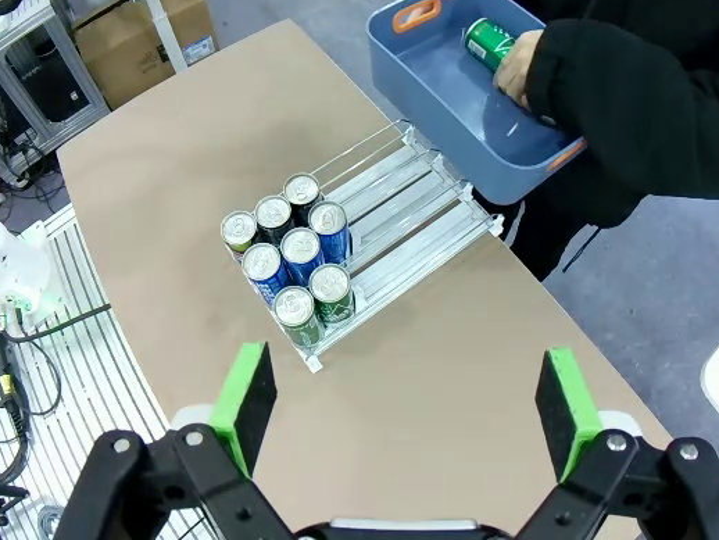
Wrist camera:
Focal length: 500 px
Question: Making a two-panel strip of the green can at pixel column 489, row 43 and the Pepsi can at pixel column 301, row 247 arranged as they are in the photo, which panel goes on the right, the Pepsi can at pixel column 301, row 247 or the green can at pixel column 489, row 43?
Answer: the green can

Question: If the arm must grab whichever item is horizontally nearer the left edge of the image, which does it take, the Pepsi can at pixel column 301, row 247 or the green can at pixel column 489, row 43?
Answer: the Pepsi can

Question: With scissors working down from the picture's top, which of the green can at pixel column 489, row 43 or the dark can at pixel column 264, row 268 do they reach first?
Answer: the green can

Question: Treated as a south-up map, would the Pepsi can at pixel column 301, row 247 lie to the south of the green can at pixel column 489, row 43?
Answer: no

